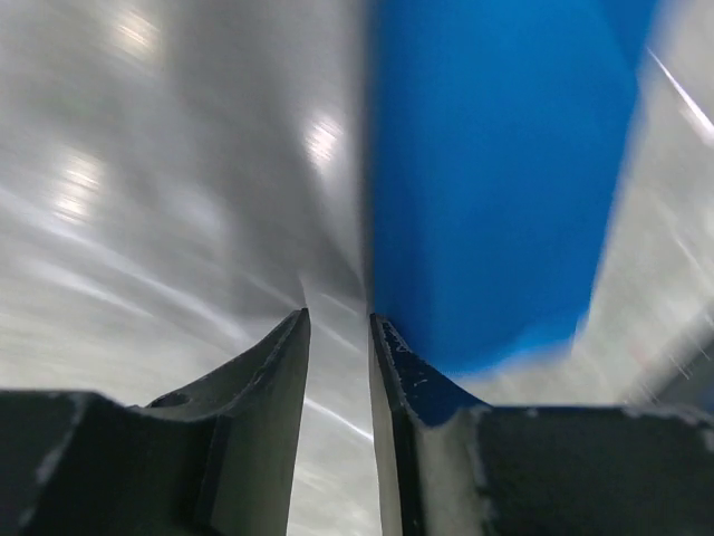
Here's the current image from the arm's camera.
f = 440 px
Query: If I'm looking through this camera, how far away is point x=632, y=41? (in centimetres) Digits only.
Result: 13.9
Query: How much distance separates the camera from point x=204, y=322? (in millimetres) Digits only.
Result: 148
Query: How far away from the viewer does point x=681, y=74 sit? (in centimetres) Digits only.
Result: 15.2
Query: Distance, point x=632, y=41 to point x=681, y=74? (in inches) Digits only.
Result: 1.2
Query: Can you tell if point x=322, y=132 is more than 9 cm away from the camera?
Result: yes
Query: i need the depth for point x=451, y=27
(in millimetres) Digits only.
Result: 121
